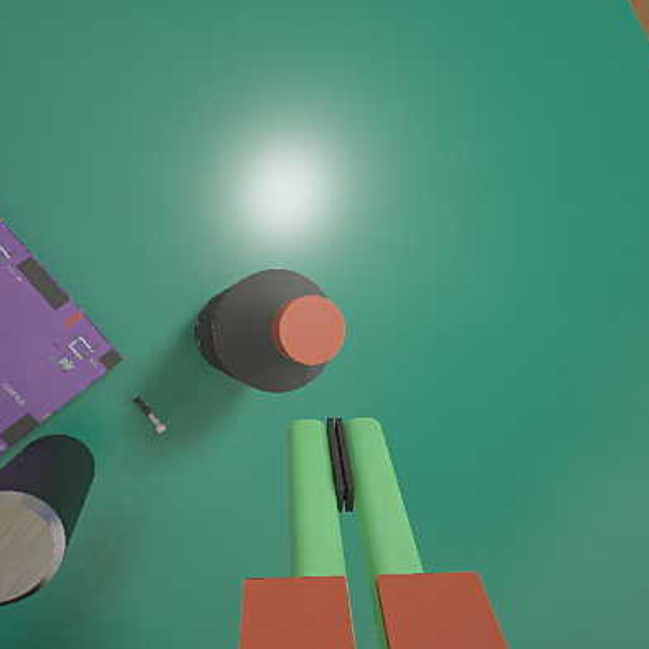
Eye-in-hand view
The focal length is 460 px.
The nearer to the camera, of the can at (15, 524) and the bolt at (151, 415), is the can.
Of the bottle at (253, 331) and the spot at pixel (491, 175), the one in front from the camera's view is the bottle at (253, 331).
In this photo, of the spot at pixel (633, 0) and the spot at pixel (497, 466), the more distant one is the spot at pixel (633, 0).
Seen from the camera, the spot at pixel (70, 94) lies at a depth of 32.5 cm.
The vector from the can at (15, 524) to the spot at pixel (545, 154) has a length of 52.7 cm.
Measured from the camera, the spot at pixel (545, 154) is 48.3 cm away.
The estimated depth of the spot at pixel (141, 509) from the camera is 33.4 cm.
